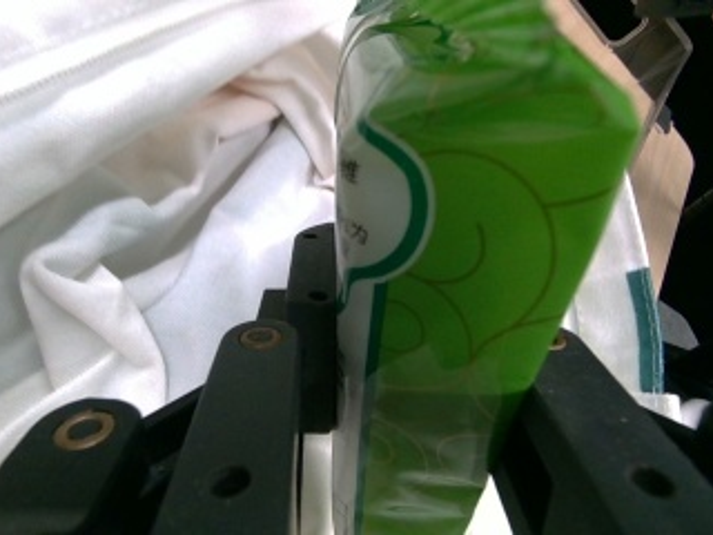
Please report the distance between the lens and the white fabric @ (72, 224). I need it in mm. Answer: 140mm.
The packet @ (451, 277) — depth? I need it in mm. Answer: 58mm.
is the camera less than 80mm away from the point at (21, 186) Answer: Nope.
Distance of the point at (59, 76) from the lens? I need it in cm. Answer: 11.7cm.
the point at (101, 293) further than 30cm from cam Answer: Nope.
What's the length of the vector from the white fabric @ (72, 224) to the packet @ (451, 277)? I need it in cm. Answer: 12.7cm.
